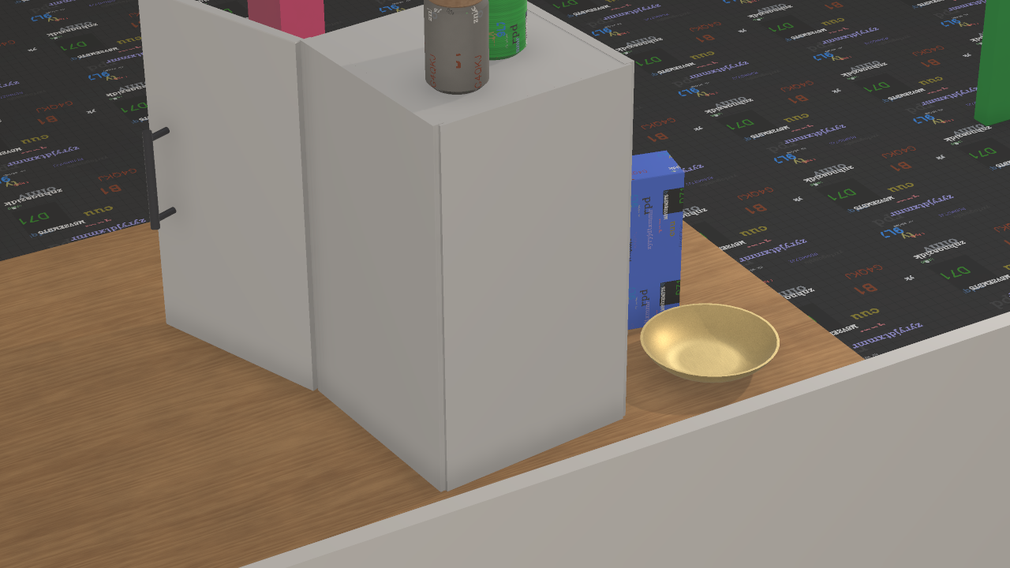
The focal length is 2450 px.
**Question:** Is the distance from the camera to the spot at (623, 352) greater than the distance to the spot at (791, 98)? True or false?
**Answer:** false

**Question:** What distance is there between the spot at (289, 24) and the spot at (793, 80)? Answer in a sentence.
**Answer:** Going straight from the spot at (289, 24) to the spot at (793, 80) covers 1.33 m.

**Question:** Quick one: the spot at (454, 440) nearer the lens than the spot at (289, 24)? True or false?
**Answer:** true

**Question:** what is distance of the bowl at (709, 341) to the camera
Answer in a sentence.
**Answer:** The image puts the bowl at (709, 341) at a depth of 2.84 m.

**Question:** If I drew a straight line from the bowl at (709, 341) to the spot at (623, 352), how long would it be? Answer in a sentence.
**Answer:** Measured point to point, the bowl at (709, 341) and the spot at (623, 352) are 0.21 m apart.

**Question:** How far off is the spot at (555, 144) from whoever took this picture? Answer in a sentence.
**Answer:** Relative to the camera, the spot at (555, 144) sits at a depth of 2.47 m.

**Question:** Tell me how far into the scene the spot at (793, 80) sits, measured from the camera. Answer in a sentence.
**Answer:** The spot at (793, 80) lies at roughly 5.30 m from the camera.

